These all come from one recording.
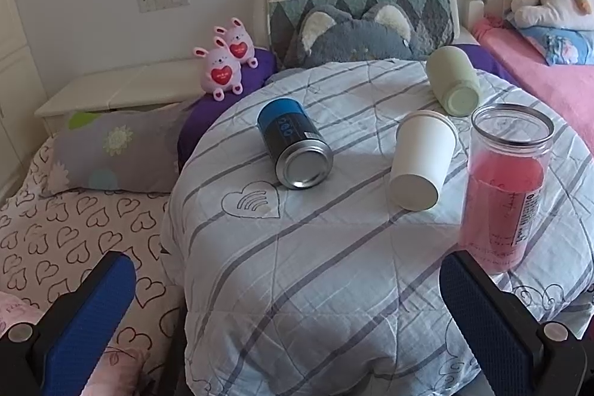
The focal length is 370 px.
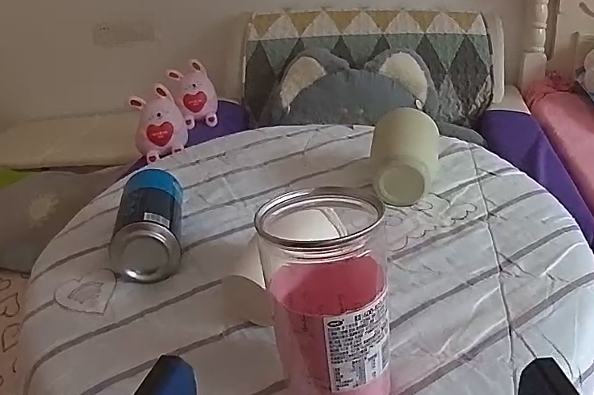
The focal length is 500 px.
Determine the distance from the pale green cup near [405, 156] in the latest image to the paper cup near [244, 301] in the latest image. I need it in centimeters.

22.4 cm

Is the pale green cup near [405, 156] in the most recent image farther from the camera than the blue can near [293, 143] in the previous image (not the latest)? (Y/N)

Y

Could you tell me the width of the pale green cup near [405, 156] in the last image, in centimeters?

6.9 cm

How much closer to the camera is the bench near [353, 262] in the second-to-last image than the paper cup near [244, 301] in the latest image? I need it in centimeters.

4.9 cm

